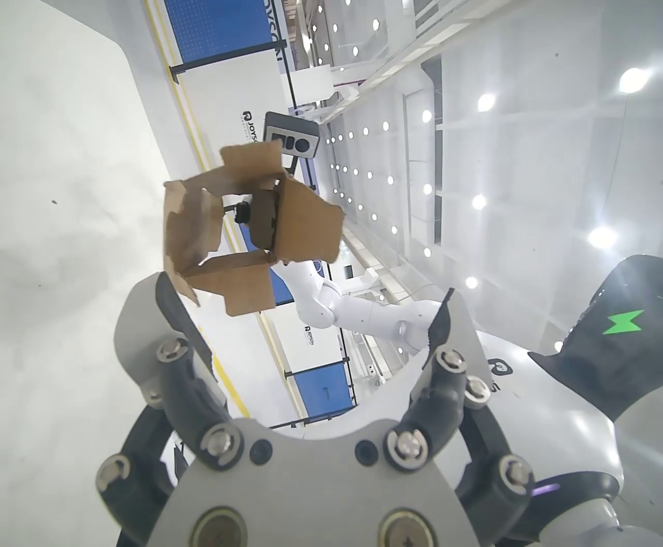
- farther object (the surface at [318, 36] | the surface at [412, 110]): The surface at [318, 36].
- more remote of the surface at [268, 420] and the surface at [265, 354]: The surface at [265, 354].
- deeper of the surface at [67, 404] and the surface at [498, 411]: The surface at [498, 411].
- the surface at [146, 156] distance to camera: 0.5 m.
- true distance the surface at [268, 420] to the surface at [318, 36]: 8.1 m.
